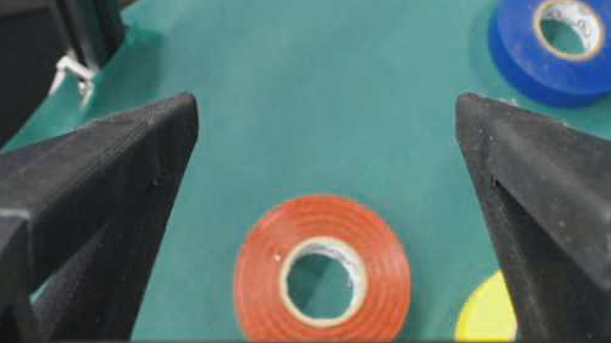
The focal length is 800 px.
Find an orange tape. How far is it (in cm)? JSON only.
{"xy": [335, 227], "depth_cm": 33.5}
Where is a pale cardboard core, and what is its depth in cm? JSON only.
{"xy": [567, 11], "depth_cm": 40.5}
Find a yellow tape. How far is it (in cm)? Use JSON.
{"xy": [486, 319], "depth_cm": 32.7}
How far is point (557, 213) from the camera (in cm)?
10.3
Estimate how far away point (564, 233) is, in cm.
10.1
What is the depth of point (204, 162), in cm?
35.7
